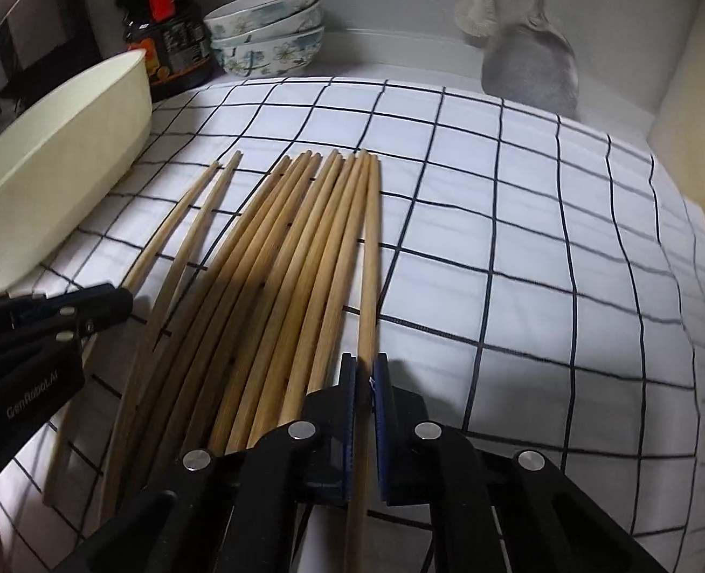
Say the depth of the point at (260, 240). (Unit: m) 0.163 m.
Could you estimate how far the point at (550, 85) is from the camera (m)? 0.211 m.
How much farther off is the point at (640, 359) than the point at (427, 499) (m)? 0.055 m.
